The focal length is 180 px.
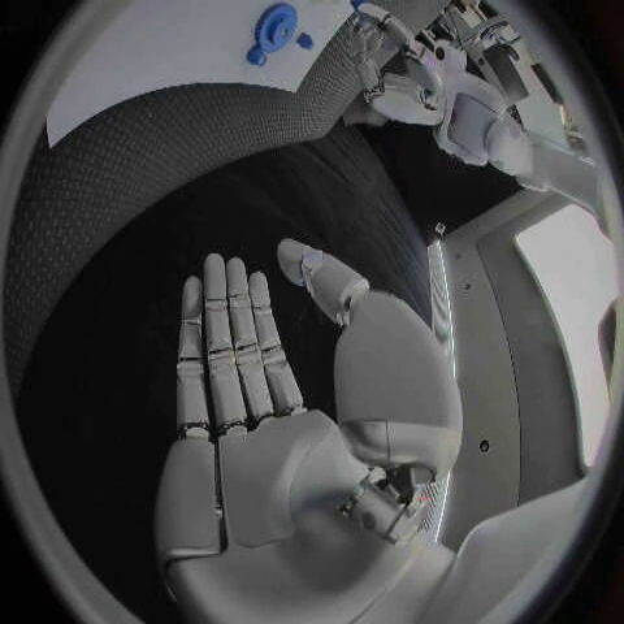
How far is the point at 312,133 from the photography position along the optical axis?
0.49 metres

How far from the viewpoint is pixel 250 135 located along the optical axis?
0.899 feet

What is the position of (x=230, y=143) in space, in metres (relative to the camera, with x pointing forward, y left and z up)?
(0.247, 0.140, 0.246)

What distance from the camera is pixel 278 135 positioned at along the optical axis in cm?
35.7

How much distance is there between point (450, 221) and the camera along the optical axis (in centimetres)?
207.8

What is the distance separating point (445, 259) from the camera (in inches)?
82.18

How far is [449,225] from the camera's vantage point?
210.8 cm

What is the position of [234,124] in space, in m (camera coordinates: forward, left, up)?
(0.215, 0.122, 0.252)

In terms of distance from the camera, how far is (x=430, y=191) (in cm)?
200.9

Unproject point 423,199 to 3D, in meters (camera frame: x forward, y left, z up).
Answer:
(2.098, -1.750, 1.351)

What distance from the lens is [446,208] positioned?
2.03 metres

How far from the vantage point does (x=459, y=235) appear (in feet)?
6.54
